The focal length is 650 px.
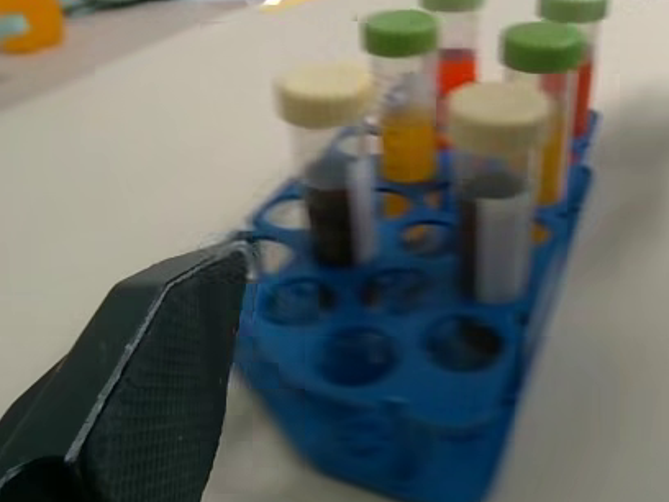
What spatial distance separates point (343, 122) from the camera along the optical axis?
0.221 m

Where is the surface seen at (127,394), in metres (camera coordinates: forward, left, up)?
(0.066, 0.020, -0.014)

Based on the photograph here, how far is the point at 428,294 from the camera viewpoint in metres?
0.243

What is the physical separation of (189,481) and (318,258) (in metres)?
0.183

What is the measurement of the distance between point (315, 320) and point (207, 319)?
165 mm

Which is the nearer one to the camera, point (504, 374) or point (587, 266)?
point (504, 374)

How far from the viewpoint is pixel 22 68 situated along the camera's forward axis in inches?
24.22

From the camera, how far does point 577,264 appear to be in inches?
12.27

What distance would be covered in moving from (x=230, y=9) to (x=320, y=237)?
0.555m

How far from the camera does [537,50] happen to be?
242 millimetres

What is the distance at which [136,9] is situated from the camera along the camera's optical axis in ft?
2.477

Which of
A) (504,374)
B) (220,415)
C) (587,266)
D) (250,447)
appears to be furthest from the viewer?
(587,266)

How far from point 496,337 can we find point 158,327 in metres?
0.168

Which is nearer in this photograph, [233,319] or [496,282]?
[233,319]

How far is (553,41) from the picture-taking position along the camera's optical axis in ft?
0.795

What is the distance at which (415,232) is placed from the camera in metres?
0.281

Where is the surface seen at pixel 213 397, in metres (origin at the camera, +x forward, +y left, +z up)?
(0.088, 0.015, -0.019)

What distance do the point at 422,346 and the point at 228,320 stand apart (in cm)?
13.6

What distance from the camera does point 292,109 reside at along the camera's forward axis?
22.2cm

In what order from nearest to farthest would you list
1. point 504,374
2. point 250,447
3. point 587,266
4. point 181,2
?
point 504,374
point 250,447
point 587,266
point 181,2

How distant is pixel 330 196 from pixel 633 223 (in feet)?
0.614

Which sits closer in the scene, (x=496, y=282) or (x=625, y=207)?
(x=496, y=282)

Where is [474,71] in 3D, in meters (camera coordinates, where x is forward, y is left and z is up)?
(0.344, -0.077, 0.099)
